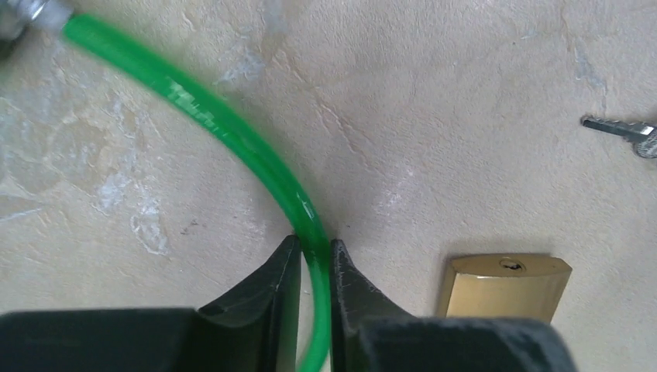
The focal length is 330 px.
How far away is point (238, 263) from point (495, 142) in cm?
12.5

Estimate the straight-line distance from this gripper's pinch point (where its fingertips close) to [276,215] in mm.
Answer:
21

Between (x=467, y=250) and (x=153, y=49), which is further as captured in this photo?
(x=467, y=250)

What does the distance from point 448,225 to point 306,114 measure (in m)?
0.081

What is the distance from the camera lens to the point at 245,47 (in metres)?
0.116

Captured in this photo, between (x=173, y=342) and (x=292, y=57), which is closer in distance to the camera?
(x=173, y=342)

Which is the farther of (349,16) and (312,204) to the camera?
(312,204)

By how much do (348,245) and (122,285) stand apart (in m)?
0.108

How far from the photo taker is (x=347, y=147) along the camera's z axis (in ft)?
0.439

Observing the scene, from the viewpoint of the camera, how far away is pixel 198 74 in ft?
0.390

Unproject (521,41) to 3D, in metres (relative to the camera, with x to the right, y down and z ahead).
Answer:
(0.069, -0.054, 0.122)

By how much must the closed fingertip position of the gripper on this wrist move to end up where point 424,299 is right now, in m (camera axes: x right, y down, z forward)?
(0.055, 0.032, 0.022)

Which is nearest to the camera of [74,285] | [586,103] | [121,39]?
[121,39]

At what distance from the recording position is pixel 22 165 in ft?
0.421

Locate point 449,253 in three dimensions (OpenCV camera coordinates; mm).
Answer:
(56, 31, 159)

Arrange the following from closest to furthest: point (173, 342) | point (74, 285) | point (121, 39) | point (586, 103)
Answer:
point (173, 342) < point (121, 39) < point (586, 103) < point (74, 285)

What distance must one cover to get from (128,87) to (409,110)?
0.104 metres

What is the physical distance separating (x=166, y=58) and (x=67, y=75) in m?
0.035

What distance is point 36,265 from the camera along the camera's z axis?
0.483 feet

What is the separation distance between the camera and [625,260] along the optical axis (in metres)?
0.169

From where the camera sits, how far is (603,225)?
0.521ft

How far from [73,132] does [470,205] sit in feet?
0.538

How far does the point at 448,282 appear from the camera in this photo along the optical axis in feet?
0.510

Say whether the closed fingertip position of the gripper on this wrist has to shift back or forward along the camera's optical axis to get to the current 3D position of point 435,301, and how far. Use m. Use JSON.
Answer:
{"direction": "forward", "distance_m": 0.023}

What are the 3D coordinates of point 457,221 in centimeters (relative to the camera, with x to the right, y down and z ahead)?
(5.7, 1.5, 15.2)

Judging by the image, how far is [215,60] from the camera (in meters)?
0.117

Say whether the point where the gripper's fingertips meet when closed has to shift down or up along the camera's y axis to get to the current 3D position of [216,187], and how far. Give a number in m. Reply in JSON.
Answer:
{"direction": "up", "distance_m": 0.025}
